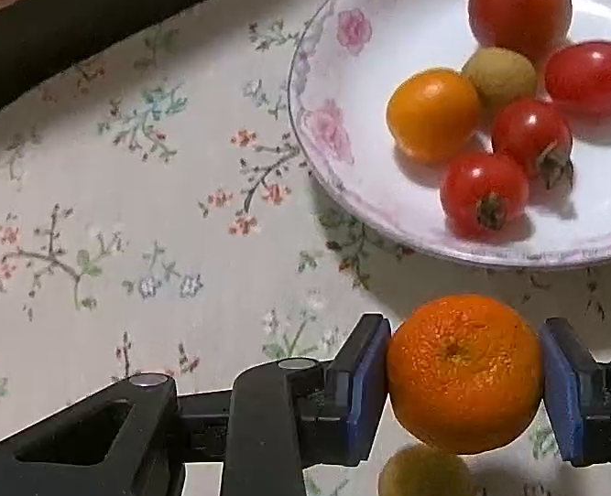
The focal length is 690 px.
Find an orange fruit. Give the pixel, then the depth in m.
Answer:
(433,116), 0.231 m

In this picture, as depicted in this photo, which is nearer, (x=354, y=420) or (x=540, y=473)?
(x=354, y=420)

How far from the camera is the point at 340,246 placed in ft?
0.815

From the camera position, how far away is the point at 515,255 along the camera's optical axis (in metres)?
0.192

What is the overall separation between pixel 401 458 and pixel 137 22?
266 millimetres

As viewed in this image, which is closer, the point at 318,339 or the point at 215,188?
the point at 318,339

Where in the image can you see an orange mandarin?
[465, 372]

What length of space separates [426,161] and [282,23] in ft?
0.423

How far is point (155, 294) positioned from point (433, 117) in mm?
123

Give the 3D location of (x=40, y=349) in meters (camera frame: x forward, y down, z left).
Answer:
(0.257, 0.041, 0.107)

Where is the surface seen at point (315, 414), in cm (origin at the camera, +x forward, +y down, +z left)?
(10.7, 2.6, -0.1)

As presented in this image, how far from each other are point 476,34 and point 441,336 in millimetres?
163

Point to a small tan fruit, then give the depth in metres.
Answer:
[499,77], 0.233 metres

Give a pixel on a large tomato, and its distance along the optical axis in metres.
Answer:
(520, 4), 0.238 metres

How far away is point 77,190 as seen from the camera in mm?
299

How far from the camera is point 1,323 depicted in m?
0.268

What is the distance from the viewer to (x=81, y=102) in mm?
333

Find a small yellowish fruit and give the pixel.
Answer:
(426,484)

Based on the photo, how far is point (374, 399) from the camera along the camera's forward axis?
4.87 inches

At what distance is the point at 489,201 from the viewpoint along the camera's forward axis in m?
0.201

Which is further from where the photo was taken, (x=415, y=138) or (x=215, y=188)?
(x=215, y=188)

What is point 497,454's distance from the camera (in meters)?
0.195
